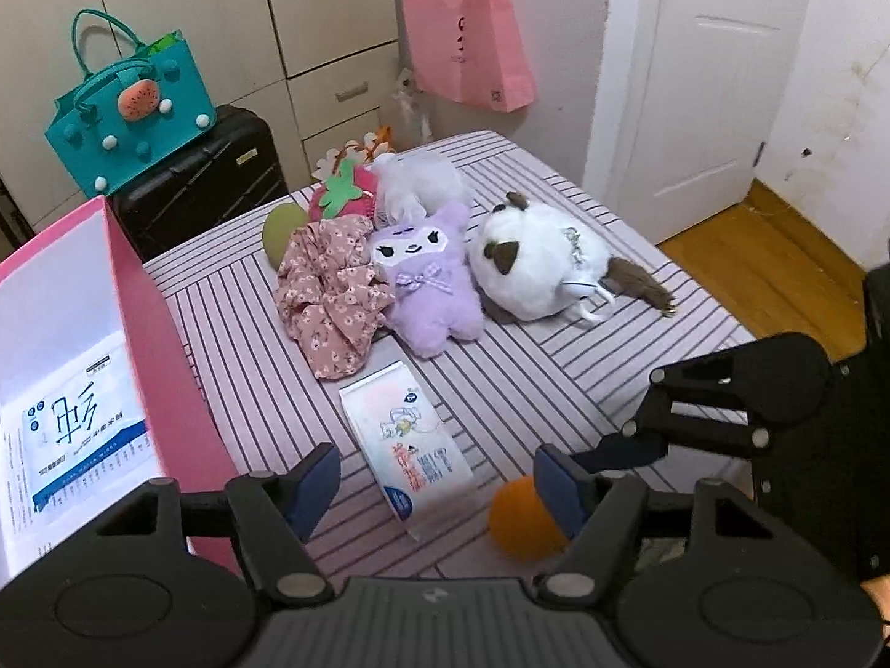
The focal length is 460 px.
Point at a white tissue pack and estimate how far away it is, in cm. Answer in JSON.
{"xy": [409, 452], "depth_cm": 21.6}
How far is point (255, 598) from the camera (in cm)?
5.2
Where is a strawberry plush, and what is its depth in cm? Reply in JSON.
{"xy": [348, 196], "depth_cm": 31.5}
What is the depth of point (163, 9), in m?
0.608
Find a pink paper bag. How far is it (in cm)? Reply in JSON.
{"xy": [471, 45], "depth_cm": 76.7}
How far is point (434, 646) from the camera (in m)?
0.045
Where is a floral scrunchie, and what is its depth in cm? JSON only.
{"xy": [329, 298], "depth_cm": 23.9}
